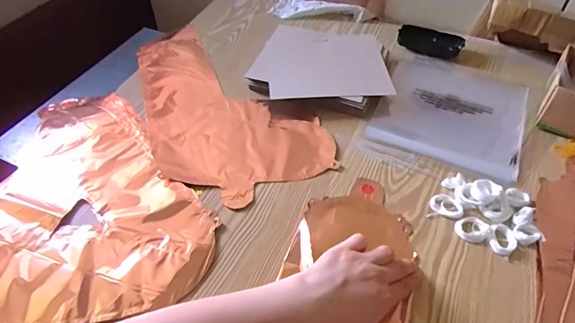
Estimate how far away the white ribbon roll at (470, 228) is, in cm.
47.1
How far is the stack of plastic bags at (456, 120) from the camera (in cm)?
60.8
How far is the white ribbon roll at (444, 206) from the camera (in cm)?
49.3
